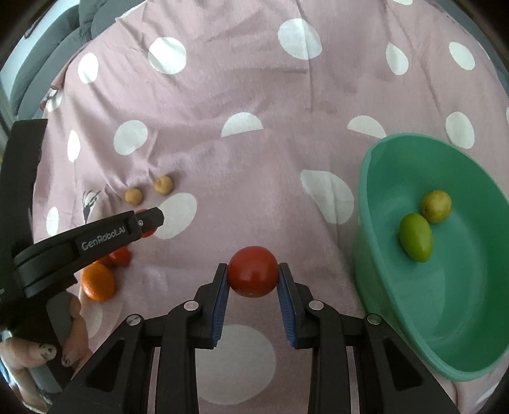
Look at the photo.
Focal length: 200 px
If the red tomato at 253,273 were pulled directly toward the green fruit at 416,238, would it move to the left or right in the image? -> right
Suppose something hits the red tomato at 253,273 on the side opposite the green fruit at 416,238. Does the red tomato at 253,273 move left or right in the image? -> right
If the yellowish fruit at 163,184 were perfectly sharp in this shot, would any blur on the green fruit at 416,238 come from it being behind the focus or in front of the focus? -> in front of the focus
If the yellowish fruit at 163,184 were pushed to the left in the image, would it end up nearer the photo's centre? -> no
For a loop over y counting down from height-1 in top-left-origin pixel coordinates, which is reached first, the yellowish fruit at 163,184 or the red tomato at 253,273? -> the red tomato
If this photo were turned upside down, which would then appear lower in it: the yellowish fruit at 163,184 or the red tomato at 253,273? -> the yellowish fruit
